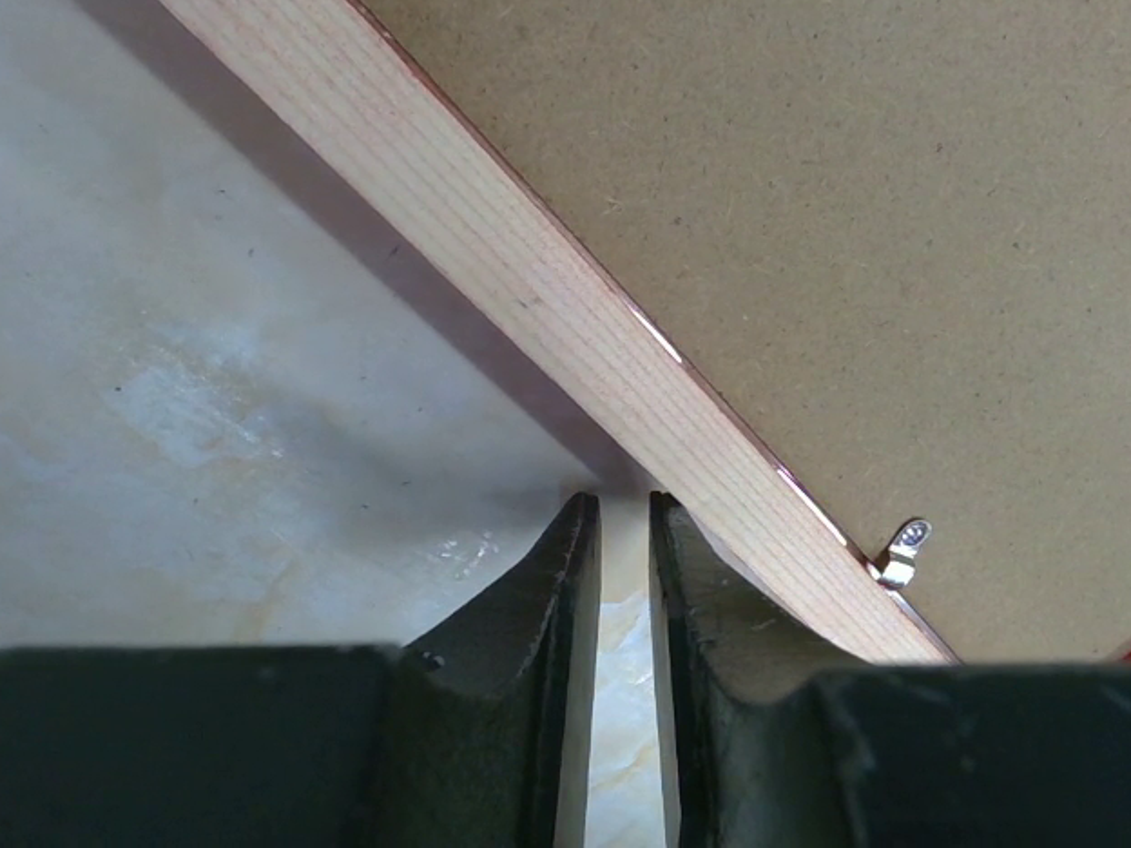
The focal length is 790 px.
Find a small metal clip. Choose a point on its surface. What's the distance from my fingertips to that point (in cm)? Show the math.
Where the fingertips would meet: at (624, 515), depth: about 14.9 cm
Small metal clip: at (890, 566), depth: about 16.8 cm
Forward = object depth - fingertip depth = 16.8 - 14.9 = 1.9 cm
Right of the fingertips: about 5.7 cm
Down from the fingertips: about 1.4 cm
Total distance = sqrt(forward^2 + right^2 + down^2) = sqrt(1.9^2 + 5.7^2 + 1.4^2) = 6.2 cm
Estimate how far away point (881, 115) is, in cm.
12.8
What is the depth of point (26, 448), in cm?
11.8
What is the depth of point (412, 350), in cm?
13.0
